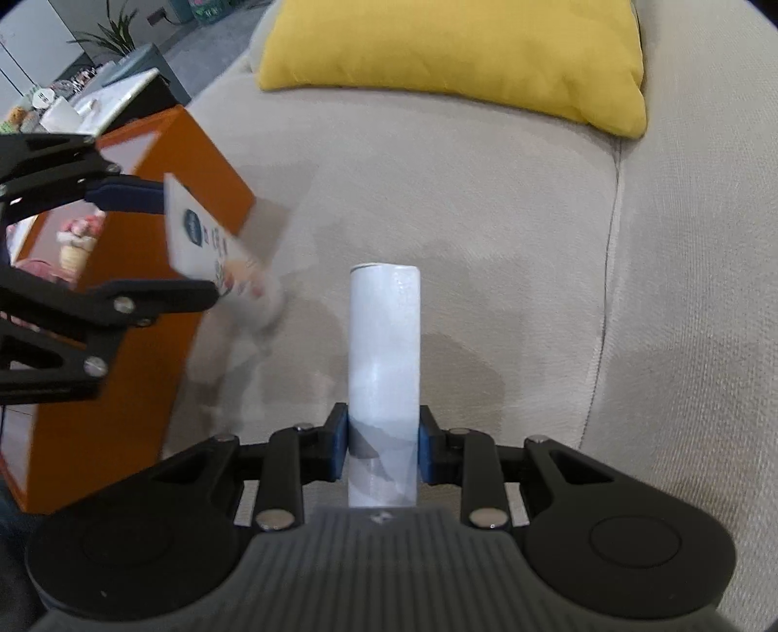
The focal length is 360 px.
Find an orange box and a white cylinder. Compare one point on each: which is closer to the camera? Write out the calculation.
Orange box: pixel (152, 357), depth ≈ 21.2 cm
White cylinder: pixel (384, 350), depth ≈ 12.3 cm
Depths: 12.3 < 21.2
Closer: white cylinder
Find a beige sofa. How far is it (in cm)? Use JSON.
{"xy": [486, 219], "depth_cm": 23.9}
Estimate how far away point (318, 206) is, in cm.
26.5
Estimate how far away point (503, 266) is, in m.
0.227
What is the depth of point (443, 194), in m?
0.251
